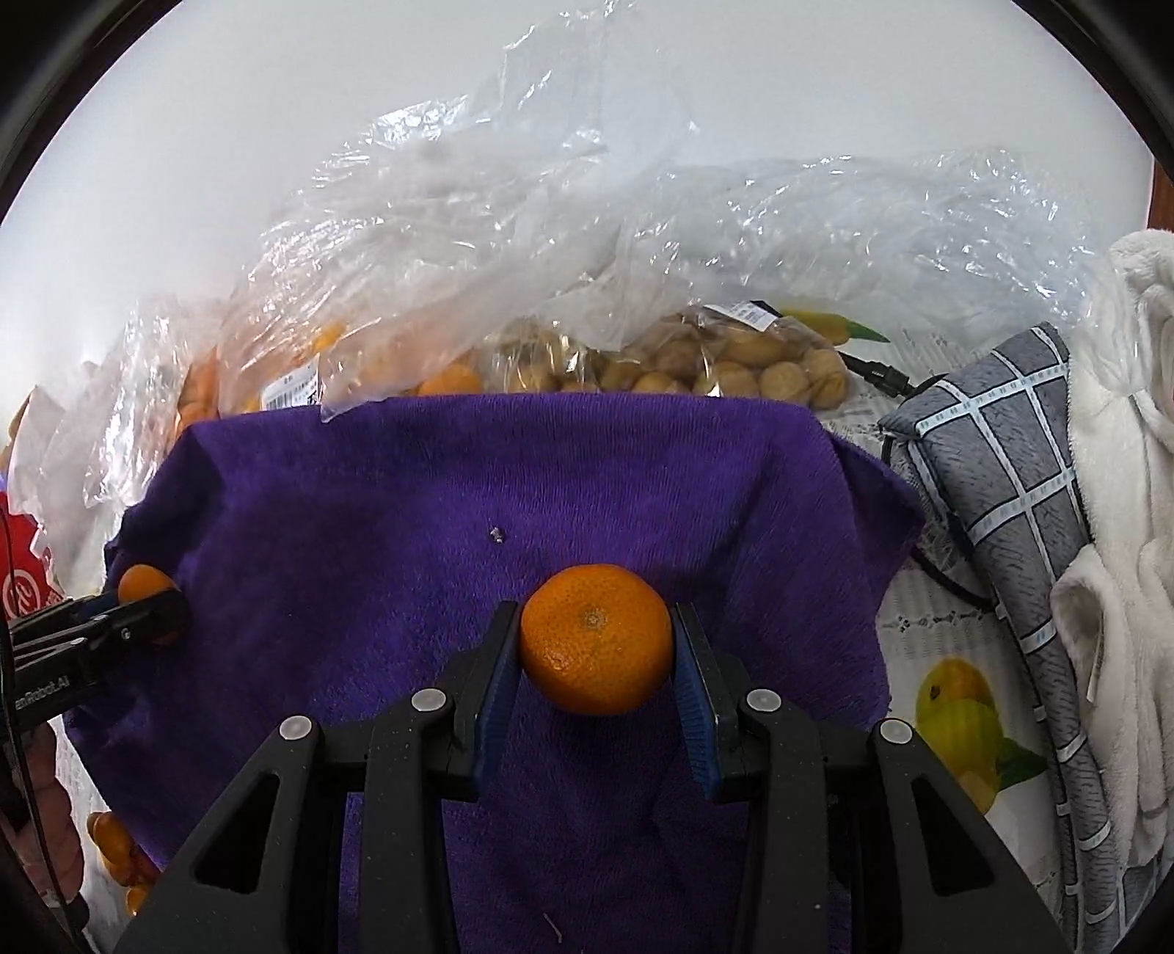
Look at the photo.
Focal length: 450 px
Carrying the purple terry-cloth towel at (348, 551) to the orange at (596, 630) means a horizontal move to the right in the frame.
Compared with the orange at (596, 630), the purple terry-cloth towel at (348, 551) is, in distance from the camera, farther.
